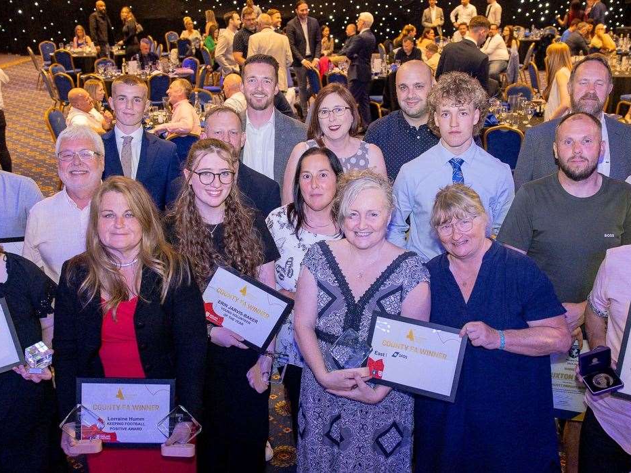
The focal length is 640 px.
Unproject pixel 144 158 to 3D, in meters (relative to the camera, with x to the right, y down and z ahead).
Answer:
(-1.02, -0.47, 3.73)

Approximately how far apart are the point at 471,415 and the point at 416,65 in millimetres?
2230

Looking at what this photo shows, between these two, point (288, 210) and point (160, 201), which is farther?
point (160, 201)

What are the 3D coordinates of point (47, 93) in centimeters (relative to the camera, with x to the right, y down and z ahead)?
(-591, -315, 1362)

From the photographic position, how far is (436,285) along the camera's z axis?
7.70 feet

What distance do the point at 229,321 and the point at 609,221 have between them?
164 cm

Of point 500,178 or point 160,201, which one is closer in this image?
point 500,178

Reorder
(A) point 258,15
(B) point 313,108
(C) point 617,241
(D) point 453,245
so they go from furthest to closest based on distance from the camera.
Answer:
(A) point 258,15
(B) point 313,108
(C) point 617,241
(D) point 453,245

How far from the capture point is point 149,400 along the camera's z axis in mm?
2205

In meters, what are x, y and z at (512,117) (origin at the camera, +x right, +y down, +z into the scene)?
(2.11, -1.28, 7.02)

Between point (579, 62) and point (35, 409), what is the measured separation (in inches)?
139

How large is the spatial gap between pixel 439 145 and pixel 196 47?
1161 centimetres

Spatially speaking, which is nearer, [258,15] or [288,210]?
[288,210]

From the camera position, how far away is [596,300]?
102 inches

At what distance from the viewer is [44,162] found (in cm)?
859

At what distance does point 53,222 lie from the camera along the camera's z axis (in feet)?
9.13

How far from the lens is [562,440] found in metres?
3.34

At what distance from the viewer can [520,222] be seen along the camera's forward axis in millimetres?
2798

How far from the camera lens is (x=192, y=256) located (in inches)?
103

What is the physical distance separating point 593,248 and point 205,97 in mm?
6294

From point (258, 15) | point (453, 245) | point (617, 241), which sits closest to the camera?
point (453, 245)

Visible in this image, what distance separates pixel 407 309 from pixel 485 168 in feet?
3.51

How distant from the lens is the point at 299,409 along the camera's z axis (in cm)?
257
